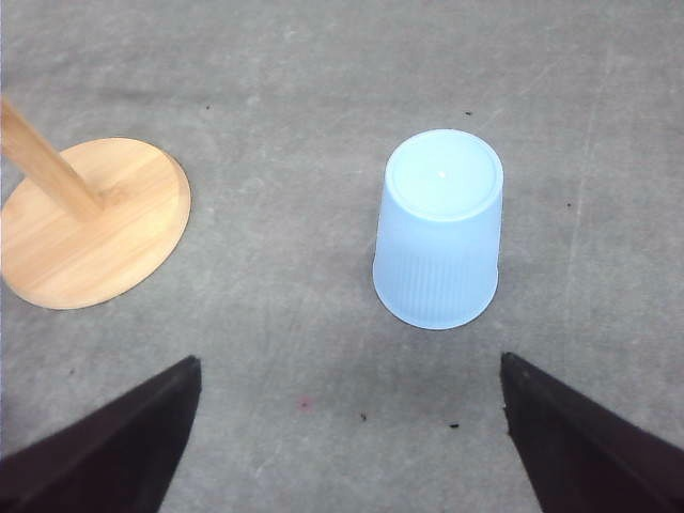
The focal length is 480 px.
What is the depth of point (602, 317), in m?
0.303
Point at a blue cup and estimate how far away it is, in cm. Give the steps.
Position in the image: (435, 273)
Edge pixels: (378, 225), (499, 232)
Size in the image = sqrt((499 - 378)^2 + (232 - 225)^2) = 121 px
True size ≈ 6.4 cm
Depth = focal length * true size / size in the image = 480 * 6.4 / 121 = 25.4 cm
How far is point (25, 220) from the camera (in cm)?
37.1
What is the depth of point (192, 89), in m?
0.443
